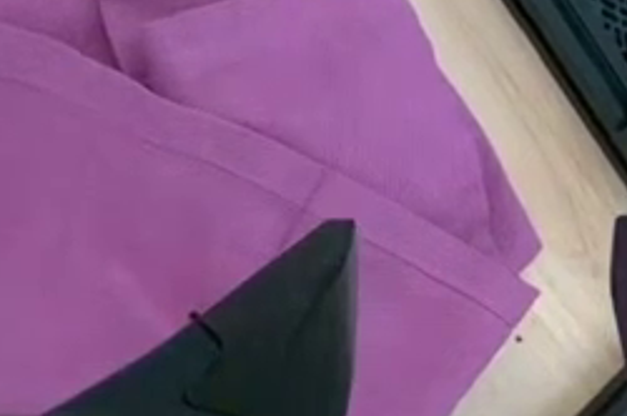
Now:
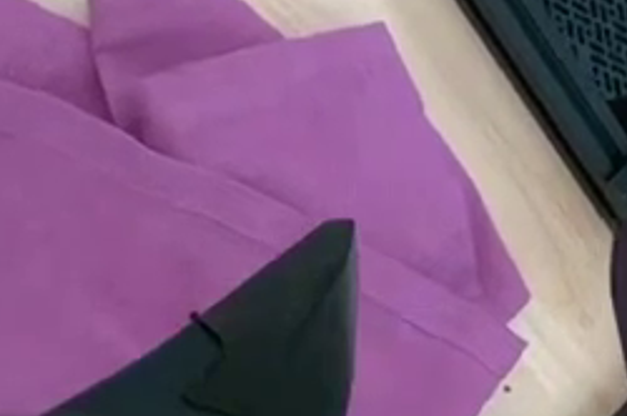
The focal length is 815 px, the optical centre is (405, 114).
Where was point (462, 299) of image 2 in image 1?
[475, 250]
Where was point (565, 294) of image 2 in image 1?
[577, 245]
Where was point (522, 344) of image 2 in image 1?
[534, 294]
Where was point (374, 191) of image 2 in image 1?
[386, 139]
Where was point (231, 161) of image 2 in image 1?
[239, 108]
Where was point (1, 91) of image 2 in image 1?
[3, 36]
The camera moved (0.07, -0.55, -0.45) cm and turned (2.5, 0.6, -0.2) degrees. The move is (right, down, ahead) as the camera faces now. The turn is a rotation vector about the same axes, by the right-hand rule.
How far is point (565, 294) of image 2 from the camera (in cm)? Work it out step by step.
Same point in image 1: (577, 245)
Lens distortion: small
Without the rotation = (577, 245) rotated by (-2.5, -0.6, 0.2) degrees = (569, 282)
Shift in y = 282 - 294 = -12 px
Pixels from centre = 282 - 114 = 168 px
Depth = (focal length * move down - pixels from centre * move ahead) / shift = (815 * (-0.55) - 168 * (-0.45)) / (-12) = (-448.25 - (-75.6)) / (-12) = -372.65 / (-12) = 31.1 cm
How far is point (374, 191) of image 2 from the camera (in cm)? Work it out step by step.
Same point in image 1: (386, 139)
Lens distortion: small
Without the rotation = (386, 139) rotated by (-2.5, -0.6, 0.2) degrees = (377, 175)
Shift in y = 175 - 191 = -16 px
Pixels from centre = 175 - 114 = 61 px
Depth = (focal length * move down - pixels from centre * move ahead) / shift = (815 * (-0.55) - 61 * (-0.45)) / (-16) = (-448.25 - (-27.45)) / (-16) = -420.8 / (-16) = 26.3 cm
